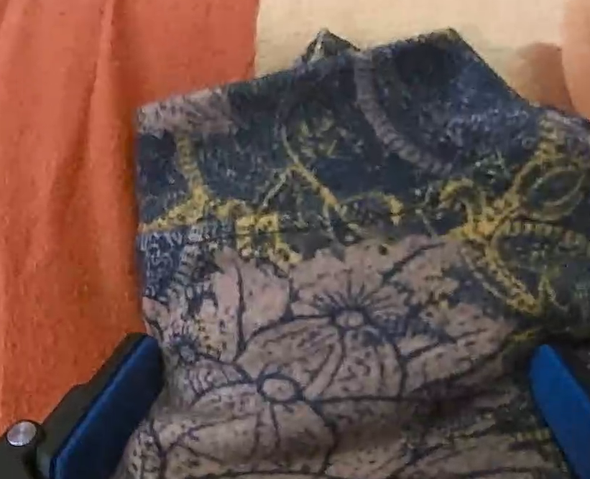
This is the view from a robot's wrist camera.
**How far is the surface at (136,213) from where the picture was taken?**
0.108 meters

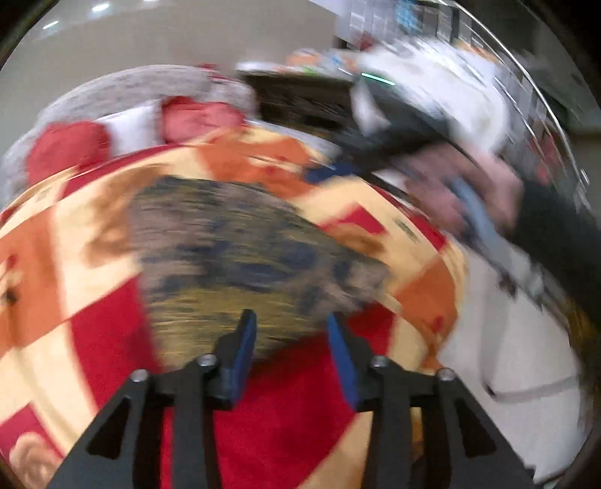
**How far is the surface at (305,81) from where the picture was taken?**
0.920 meters

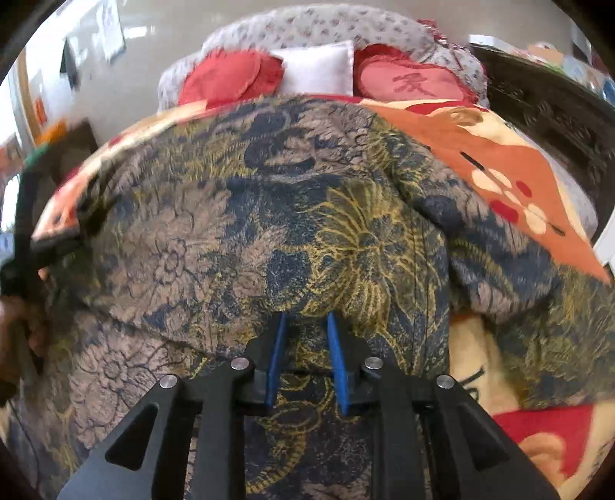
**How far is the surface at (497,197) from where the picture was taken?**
0.157 meters

